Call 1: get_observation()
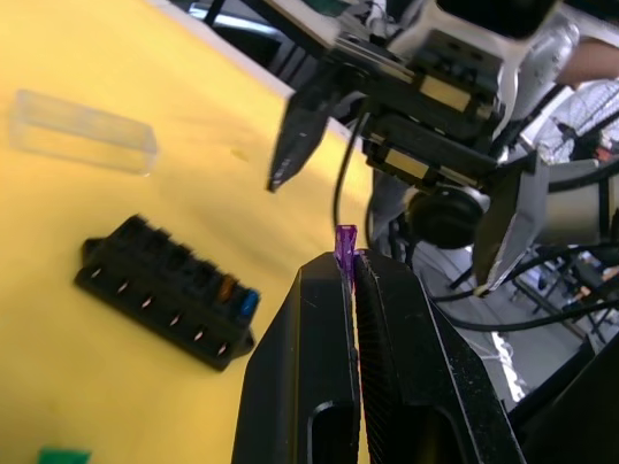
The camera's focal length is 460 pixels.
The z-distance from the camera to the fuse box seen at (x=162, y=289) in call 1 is 23.0 cm.
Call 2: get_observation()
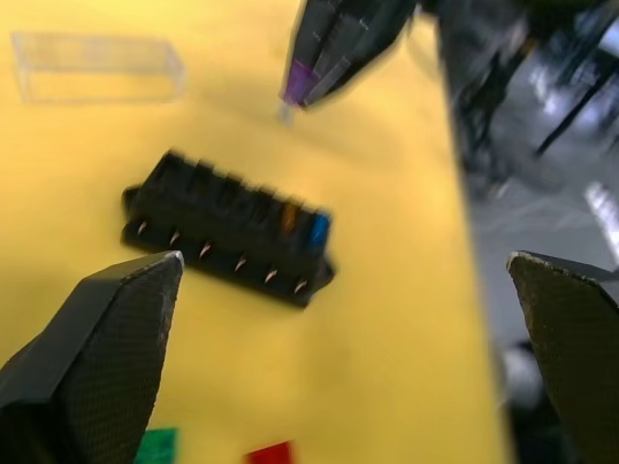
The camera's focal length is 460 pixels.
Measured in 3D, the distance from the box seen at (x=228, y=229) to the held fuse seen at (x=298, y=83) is 8.1 cm.
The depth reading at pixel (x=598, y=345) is 7.2 cm.
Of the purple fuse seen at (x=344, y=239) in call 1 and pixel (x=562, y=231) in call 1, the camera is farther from pixel (x=562, y=231) in call 1.
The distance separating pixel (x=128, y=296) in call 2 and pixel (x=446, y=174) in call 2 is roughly 30.9 cm.
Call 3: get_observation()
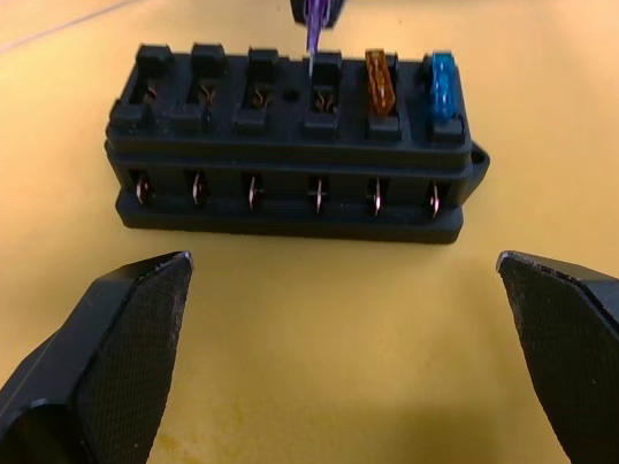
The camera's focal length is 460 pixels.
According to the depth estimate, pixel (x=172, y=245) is 12.6 cm from the camera.
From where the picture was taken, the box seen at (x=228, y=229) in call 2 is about 19.9 cm away.
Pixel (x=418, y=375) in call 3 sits 10.5 cm from the camera.
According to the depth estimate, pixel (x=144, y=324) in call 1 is 22.9 cm from the camera.
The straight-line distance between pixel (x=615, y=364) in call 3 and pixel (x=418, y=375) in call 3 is 4.7 cm.
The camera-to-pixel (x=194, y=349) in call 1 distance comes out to 23.1 cm.
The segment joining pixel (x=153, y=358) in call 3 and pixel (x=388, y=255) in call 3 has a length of 6.7 cm.
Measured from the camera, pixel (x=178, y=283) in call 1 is 23.3 cm away.
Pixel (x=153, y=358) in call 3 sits 7.9 cm from the camera.
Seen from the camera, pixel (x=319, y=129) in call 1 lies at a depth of 19.7 cm.
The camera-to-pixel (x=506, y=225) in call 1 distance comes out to 14.9 cm.
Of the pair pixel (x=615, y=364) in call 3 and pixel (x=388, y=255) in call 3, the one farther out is pixel (x=388, y=255) in call 3.
